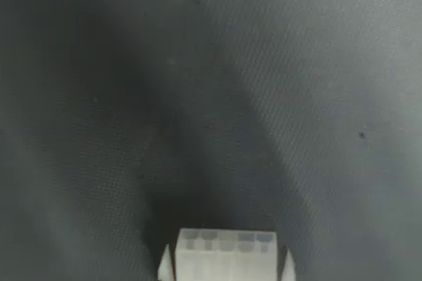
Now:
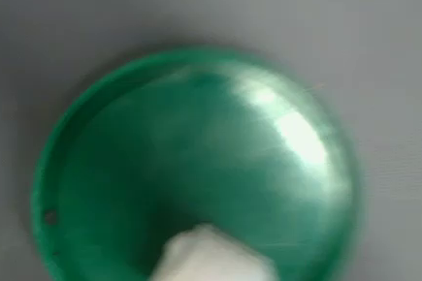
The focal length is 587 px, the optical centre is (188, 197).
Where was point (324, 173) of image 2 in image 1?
out of view
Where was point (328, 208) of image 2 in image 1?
out of view
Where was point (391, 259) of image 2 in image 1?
out of view
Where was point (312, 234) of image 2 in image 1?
out of view
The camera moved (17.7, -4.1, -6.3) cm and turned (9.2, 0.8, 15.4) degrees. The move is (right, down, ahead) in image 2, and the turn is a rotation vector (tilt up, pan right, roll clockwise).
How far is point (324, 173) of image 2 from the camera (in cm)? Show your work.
In image 1: out of view, so can't triangulate
Depth: about 17.4 cm
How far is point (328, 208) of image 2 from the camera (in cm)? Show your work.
In image 1: out of view, so can't triangulate
Depth: about 17.9 cm
